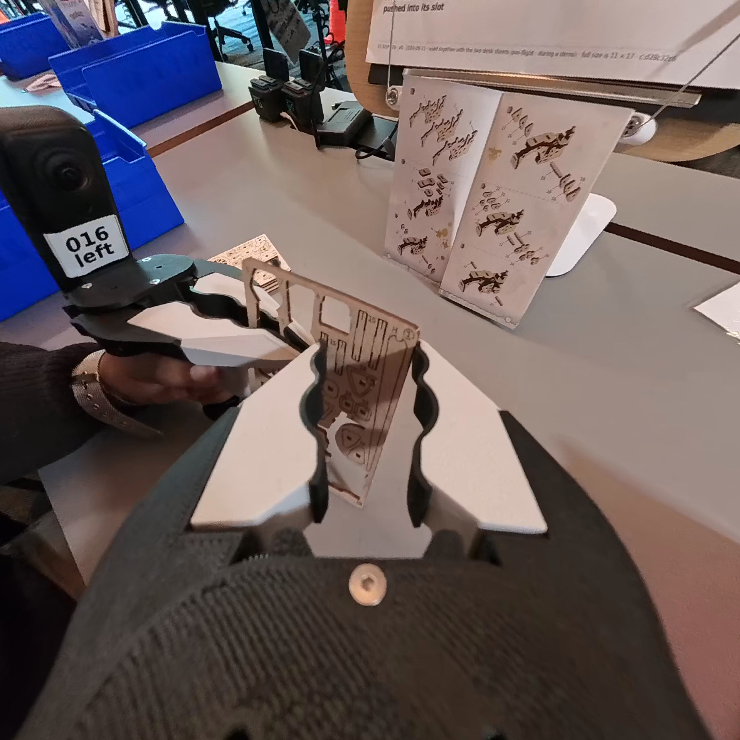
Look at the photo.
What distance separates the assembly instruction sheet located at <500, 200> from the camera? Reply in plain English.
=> The depth is 0.260 m.
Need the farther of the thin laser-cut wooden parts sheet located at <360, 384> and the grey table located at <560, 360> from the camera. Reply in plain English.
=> It's the grey table.
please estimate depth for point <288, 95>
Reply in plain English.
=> It's about 0.576 m away.
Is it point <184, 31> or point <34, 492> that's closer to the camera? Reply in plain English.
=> Point <184, 31> is in front.
